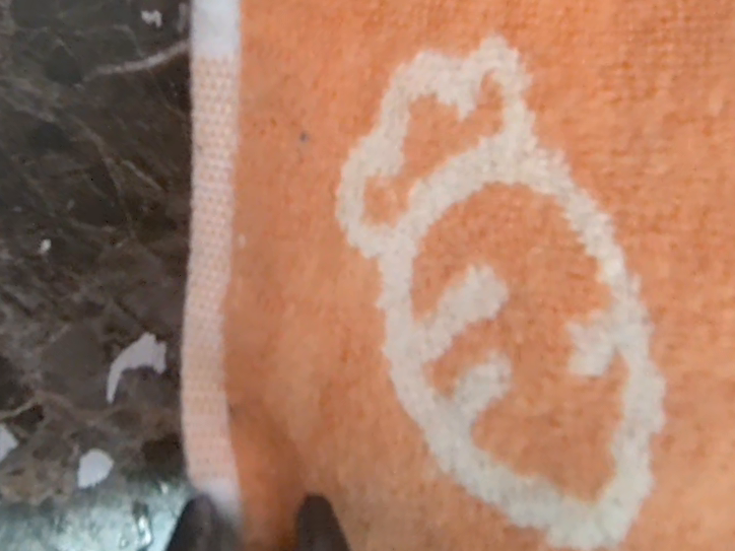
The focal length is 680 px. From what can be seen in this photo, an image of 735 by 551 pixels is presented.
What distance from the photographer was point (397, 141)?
10.1 cm

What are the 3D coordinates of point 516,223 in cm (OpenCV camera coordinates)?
(2.0, -0.8, 10.3)

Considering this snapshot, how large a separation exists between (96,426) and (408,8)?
0.083 metres

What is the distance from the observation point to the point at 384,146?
10.1 cm

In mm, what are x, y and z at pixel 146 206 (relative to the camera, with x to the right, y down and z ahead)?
(-39, -11, 113)

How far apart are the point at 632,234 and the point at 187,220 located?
69mm

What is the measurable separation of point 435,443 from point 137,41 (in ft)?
0.250

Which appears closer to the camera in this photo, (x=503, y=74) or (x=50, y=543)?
(x=503, y=74)

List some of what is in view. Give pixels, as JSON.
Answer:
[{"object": "orange towel", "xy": [621, 171]}]

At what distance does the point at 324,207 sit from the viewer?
0.102 m

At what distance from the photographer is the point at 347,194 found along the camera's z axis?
0.336 ft

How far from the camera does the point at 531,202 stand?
0.337ft

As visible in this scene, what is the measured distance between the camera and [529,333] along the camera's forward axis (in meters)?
0.107

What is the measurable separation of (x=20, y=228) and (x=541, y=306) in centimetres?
8.3

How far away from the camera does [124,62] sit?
10.7cm

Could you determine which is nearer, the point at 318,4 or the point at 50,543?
the point at 318,4

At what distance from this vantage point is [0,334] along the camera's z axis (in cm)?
11.0
